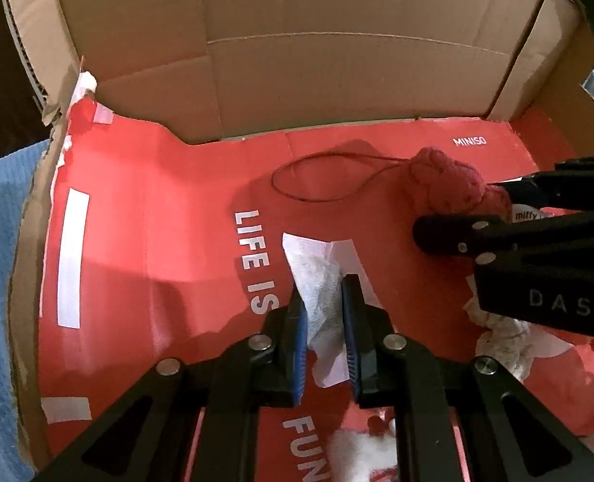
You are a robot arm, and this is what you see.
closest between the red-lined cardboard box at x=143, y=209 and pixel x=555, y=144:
The red-lined cardboard box at x=143, y=209.
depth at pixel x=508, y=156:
18.8 cm.
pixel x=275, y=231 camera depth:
14.9 cm.
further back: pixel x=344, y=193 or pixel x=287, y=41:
Pixel x=344, y=193.
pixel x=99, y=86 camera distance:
11.3 cm.
